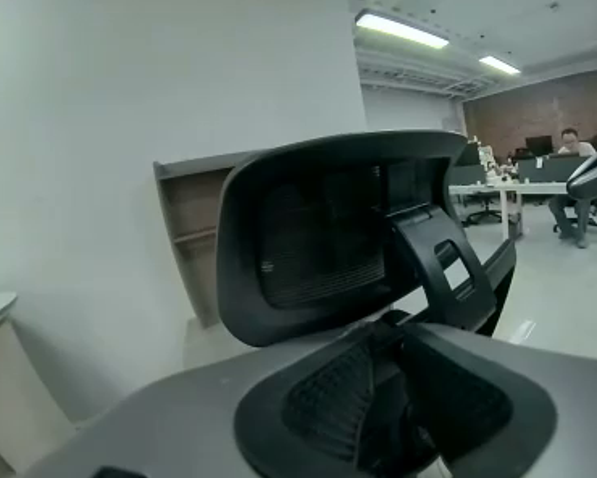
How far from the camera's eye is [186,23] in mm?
870

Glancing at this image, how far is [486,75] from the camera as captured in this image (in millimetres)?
3260

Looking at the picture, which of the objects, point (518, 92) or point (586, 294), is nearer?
point (586, 294)

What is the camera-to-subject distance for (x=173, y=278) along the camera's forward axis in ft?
3.234

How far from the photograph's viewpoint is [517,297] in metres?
1.440

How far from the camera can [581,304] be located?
100.9cm

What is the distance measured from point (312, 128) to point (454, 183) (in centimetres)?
260.4

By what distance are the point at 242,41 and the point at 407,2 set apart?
2299 mm

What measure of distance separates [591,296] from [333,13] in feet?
8.954

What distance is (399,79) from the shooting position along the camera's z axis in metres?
3.872

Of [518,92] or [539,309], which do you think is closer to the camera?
[539,309]

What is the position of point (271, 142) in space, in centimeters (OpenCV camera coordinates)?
(-13.5, -42.6, 108.2)

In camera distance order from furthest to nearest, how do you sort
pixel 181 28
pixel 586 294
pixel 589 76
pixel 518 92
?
pixel 518 92
pixel 589 76
pixel 586 294
pixel 181 28

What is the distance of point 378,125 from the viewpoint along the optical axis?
14.315ft

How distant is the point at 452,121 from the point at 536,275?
15.582 feet

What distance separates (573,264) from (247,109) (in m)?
2.966

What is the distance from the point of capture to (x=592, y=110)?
1791 mm

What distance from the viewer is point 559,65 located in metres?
2.026

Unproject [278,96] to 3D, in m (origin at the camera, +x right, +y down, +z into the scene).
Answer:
(-0.125, -0.650, 1.049)

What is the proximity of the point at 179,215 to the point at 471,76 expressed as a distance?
17.819 ft

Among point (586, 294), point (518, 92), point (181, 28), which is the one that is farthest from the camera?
point (518, 92)

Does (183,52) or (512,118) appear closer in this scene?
(183,52)

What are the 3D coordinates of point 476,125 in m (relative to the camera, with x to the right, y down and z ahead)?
(4.055, -2.679, 4.266)
